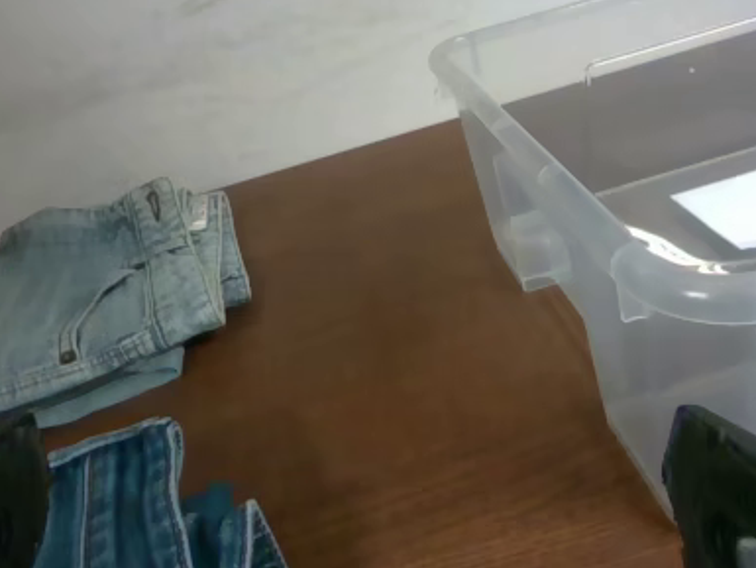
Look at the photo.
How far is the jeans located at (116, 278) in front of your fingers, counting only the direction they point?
Around 332 millimetres to go.

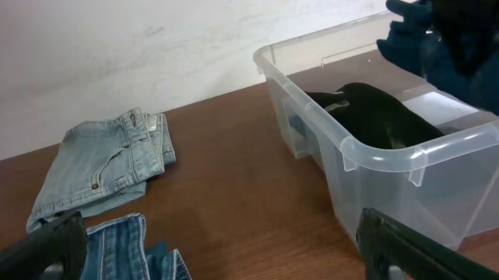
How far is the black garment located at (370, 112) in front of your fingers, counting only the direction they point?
Around 208 millimetres to go.

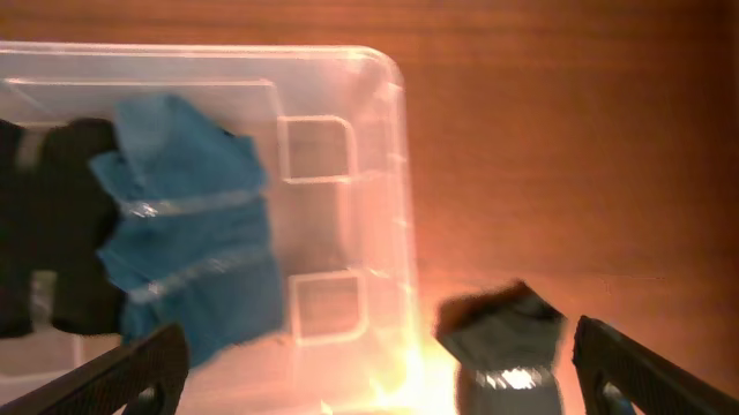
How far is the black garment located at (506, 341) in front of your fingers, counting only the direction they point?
Around 250 millimetres to go.

